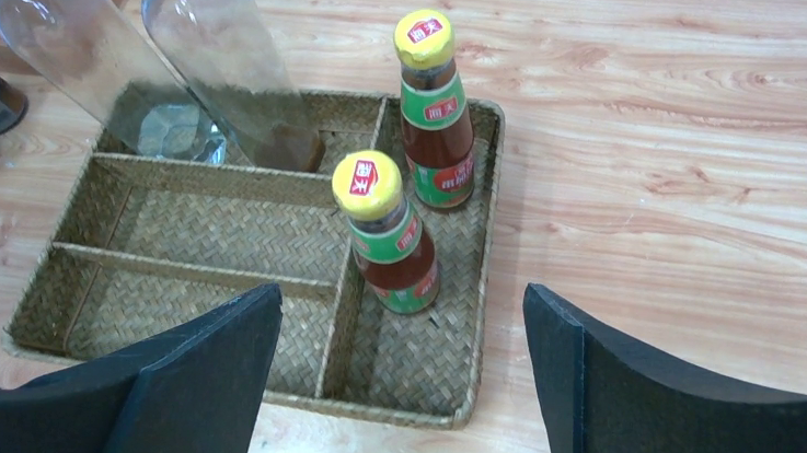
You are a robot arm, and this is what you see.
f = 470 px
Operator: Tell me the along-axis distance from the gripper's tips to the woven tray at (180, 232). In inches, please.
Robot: 7.9
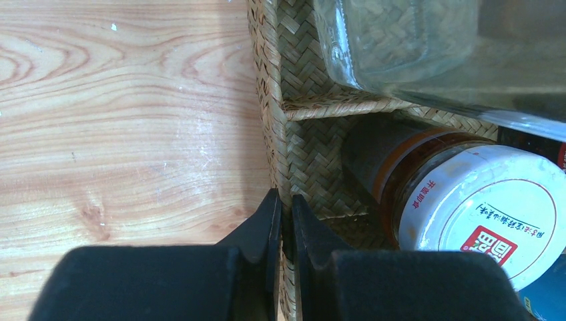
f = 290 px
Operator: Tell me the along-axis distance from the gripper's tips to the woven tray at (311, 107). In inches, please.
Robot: 0.5
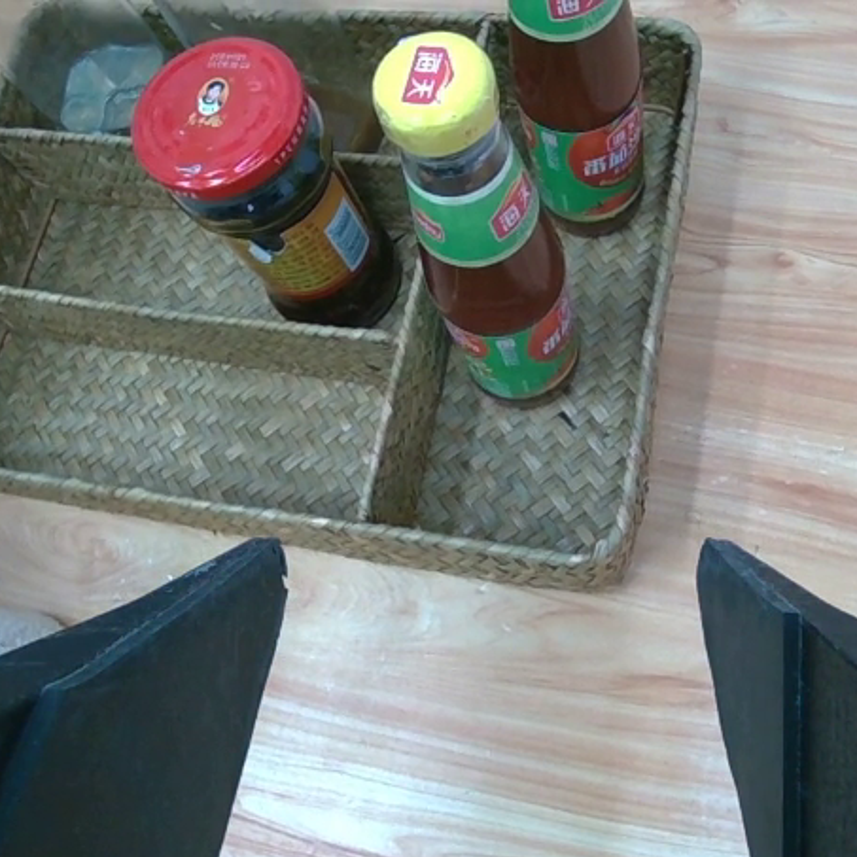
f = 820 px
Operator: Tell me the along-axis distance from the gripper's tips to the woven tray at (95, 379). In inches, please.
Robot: 8.7
